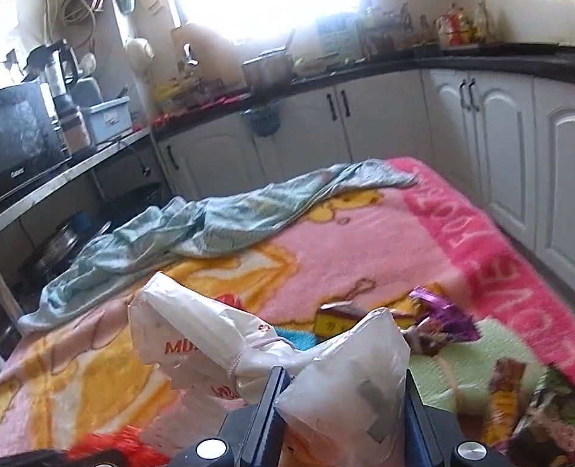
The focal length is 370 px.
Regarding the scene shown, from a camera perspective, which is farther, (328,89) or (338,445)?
(328,89)

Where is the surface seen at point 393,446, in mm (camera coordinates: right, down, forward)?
(29, 61, 90)

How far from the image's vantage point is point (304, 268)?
0.457m

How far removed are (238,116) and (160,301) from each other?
1567 millimetres

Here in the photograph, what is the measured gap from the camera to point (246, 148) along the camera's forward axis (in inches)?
66.32

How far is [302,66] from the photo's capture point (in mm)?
1887

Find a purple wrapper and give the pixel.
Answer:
(440, 321)

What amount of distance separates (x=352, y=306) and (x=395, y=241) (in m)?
0.181

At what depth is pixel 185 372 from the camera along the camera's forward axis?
6.72 inches

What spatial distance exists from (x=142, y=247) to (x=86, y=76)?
4.502ft

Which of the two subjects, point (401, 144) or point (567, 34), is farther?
point (401, 144)

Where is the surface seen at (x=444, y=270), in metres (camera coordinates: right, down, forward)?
(0.163, 0.036, 0.361)

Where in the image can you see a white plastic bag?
[345,403]

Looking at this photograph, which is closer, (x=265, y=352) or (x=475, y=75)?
(x=265, y=352)

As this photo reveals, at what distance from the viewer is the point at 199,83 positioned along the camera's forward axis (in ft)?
6.248

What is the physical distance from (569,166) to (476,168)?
0.591 meters

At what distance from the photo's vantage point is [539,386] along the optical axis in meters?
0.179

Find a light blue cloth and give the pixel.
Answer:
(200, 229)

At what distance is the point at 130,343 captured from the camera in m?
0.429

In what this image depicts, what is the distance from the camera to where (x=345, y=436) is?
8.6 cm
